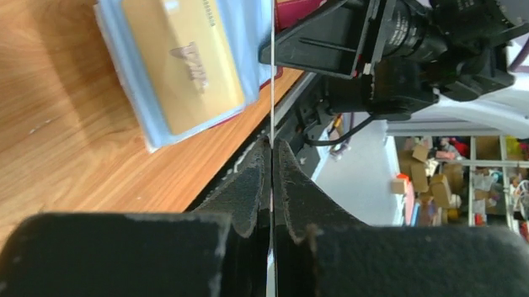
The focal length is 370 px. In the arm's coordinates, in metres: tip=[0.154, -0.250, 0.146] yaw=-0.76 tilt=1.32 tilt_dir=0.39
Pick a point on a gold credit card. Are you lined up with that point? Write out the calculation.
Gold credit card: at (171, 13)
Where the gripper would land if it went straight down: (80, 151)
Error right in the image ≈ 0.003 m
Error up in the image ≈ 0.076 m
Image right, in the arm's axes = (cos(yaw), sin(yaw)) = (cos(-0.76), sin(-0.76)) = (0.725, -0.689)
Image up, in the arm's axes = (-sin(yaw), cos(yaw)) = (0.689, 0.725)
Move = error right × image right + error up × image up = 0.003 × (0.725, -0.689) + 0.076 × (0.689, 0.725) = (0.055, 0.053) m
Target = tip + move = (0.154, -0.250) + (0.055, 0.053) = (0.209, -0.197) m
Distance to move = √(0.055² + 0.053²) = 0.076 m
Lined up (within 0.02 m)? 0.076 ≥ 0.02, so no
